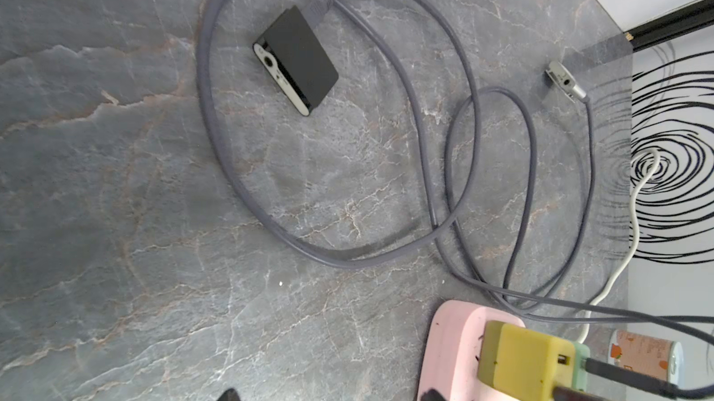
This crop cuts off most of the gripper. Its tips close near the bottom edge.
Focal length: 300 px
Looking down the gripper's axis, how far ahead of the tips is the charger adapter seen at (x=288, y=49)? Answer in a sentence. Only counting the approach direction, the charger adapter seen at (x=288, y=49) is forward of the fingertip plane by 10.8 cm.
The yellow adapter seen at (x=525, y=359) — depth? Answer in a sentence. The yellow adapter seen at (x=525, y=359) is at a depth of 19.0 cm.
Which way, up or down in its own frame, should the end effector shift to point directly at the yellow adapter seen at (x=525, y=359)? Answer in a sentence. In the tool frame, pointing straight at the yellow adapter seen at (x=525, y=359) requires the gripper to move down.
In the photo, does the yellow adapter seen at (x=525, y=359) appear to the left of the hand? no
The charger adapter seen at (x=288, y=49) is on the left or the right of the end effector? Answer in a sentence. The charger adapter seen at (x=288, y=49) is positioned to the gripper's left.
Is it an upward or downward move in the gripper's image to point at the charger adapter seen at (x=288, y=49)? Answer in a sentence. As shown by the wrist cam, the gripper reaches the charger adapter seen at (x=288, y=49) in aim by moving up.
